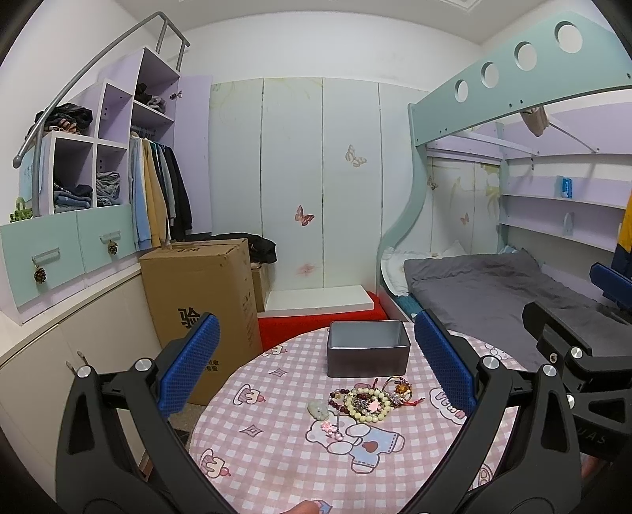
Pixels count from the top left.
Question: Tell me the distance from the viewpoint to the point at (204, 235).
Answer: approximately 4.8 feet

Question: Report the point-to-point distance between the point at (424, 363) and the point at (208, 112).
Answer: approximately 5.6 feet

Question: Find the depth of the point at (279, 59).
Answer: approximately 4.4 feet

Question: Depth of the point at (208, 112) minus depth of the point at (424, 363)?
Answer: approximately 3.1 feet

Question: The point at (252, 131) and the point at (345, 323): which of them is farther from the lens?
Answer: the point at (252, 131)

